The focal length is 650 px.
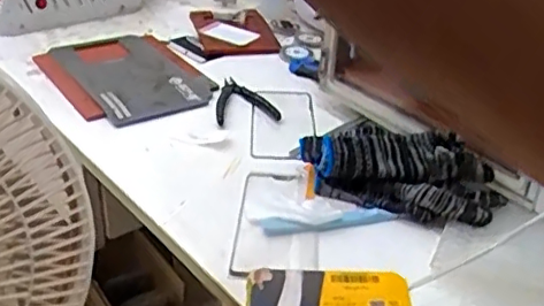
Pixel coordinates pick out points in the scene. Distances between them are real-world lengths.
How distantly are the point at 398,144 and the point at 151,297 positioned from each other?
82.9 cm

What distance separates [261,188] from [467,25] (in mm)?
551

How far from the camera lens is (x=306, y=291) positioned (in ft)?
1.387

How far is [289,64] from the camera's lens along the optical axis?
0.882 m

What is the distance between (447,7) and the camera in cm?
9.5

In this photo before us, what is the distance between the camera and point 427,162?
0.616 meters

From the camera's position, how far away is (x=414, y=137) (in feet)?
2.061

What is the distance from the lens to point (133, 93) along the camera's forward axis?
2.519 ft

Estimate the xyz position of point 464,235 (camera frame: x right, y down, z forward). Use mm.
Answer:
(169, 73, 567)

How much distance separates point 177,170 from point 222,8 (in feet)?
1.492

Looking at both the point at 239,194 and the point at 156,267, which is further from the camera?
the point at 156,267

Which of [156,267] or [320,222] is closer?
[320,222]

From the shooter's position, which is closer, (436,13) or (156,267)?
(436,13)

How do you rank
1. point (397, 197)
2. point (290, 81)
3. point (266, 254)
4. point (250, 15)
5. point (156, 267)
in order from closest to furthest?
point (266, 254) < point (397, 197) < point (290, 81) < point (250, 15) < point (156, 267)

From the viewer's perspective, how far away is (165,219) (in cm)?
59.1

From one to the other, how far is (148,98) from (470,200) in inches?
15.18

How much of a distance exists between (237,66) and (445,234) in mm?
399

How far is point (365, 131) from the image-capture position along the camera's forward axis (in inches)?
25.46

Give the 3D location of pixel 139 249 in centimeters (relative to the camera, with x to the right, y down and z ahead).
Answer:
(-27.6, 20.0, 137.2)

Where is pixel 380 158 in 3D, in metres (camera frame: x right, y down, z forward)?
(0.105, 0.005, 0.626)

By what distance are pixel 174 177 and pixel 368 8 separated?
1.760 ft

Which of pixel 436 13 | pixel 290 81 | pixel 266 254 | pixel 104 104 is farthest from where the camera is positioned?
pixel 290 81

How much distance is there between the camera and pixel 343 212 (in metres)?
0.602
